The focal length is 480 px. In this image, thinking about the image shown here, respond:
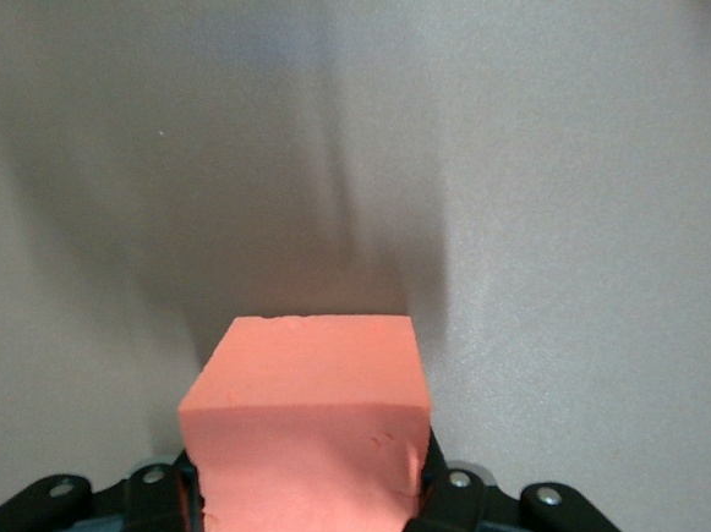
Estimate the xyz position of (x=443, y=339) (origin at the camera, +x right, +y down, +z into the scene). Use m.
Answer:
(0.032, 0.026, 0.171)

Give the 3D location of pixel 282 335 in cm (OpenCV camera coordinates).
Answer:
(-2.3, 2.2, 14.8)

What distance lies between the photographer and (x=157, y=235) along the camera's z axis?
0.166 meters

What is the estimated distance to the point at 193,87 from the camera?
0.505ft

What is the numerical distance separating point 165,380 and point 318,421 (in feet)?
0.310

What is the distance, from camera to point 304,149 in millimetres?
157

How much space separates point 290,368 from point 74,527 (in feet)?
0.186

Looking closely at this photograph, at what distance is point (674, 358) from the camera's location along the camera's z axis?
0.555 feet

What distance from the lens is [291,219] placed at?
0.535ft

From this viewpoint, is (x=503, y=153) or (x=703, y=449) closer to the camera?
(x=503, y=153)

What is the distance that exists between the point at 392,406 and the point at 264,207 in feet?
0.277

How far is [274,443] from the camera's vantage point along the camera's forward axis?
110 mm

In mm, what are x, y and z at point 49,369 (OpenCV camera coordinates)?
(-118, 40, 179)

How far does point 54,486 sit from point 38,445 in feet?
0.374

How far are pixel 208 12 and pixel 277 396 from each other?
120mm

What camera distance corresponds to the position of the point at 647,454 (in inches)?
7.00

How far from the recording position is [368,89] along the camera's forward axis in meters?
0.152

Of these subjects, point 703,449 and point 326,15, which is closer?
point 326,15

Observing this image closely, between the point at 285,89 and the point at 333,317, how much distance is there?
7.7 centimetres

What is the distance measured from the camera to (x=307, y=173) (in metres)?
0.159

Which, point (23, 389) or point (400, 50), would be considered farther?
point (23, 389)
